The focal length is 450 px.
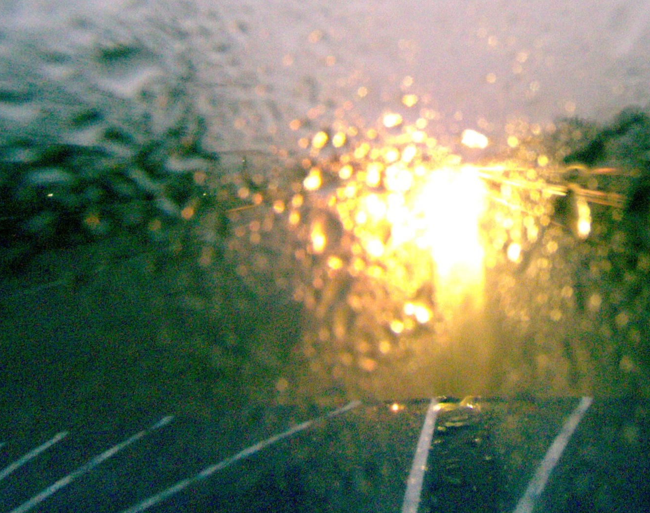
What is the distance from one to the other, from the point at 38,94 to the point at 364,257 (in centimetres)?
2008

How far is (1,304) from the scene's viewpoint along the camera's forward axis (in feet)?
25.2

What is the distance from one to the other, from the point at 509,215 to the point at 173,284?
33.1 feet

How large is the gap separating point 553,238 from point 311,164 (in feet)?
190

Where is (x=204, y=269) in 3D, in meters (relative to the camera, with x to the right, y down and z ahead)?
(-2.02, 0.16, 8.95)

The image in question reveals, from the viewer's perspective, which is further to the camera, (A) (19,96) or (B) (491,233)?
(A) (19,96)

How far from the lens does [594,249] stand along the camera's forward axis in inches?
301

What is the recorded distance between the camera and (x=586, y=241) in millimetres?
7985

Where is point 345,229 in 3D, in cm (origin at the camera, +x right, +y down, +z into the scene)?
(65, -77, 1292)

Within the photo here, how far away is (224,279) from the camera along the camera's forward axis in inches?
314

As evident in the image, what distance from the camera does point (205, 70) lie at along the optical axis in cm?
2130

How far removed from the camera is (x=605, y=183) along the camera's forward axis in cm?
979

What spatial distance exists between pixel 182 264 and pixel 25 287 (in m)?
2.19

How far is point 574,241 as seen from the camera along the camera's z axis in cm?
853

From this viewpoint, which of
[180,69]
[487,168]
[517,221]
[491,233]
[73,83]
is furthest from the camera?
[487,168]

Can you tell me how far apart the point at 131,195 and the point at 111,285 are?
16.7 metres

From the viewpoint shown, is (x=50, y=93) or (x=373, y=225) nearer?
(x=373, y=225)

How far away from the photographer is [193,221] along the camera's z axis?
17280 mm

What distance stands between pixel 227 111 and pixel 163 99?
10.0 feet

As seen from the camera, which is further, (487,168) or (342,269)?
(487,168)

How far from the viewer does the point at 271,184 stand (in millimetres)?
27887

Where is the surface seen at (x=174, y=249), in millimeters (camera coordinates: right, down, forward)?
(-3226, -249, 11412)

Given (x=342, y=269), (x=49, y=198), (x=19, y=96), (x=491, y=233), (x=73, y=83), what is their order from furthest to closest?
(x=73, y=83) → (x=19, y=96) → (x=49, y=198) → (x=491, y=233) → (x=342, y=269)
